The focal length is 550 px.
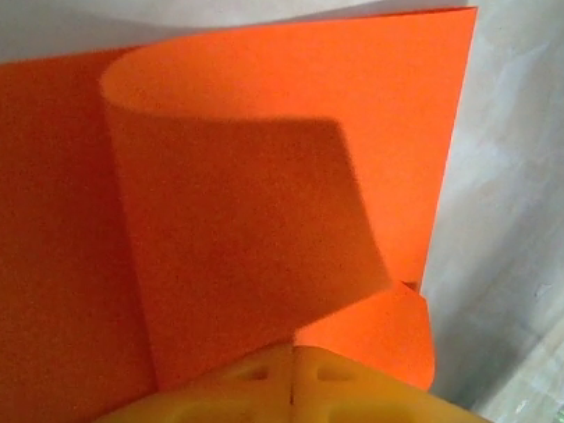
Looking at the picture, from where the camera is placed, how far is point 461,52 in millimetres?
92

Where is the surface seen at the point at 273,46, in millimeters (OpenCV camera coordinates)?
(-1, -20, 66)

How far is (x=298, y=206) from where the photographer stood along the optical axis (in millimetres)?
79

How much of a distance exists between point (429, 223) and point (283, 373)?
1.81 inches

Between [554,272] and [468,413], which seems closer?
[468,413]

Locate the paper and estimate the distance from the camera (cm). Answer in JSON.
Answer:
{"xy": [255, 198], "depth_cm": 7.3}

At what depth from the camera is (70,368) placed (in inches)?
2.51

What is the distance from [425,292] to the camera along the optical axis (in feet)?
0.407

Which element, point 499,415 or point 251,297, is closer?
point 251,297

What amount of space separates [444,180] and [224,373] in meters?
0.058

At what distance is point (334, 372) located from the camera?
8.2cm

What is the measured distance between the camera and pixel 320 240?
8.5 centimetres

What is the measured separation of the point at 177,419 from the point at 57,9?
1.97 inches

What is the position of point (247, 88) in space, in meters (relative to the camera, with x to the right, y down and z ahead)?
(-0.004, -0.015, 0.065)

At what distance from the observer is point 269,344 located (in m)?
0.088

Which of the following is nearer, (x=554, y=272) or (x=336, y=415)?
(x=336, y=415)

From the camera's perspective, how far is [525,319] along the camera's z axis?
189 millimetres

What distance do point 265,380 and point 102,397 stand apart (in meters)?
0.023
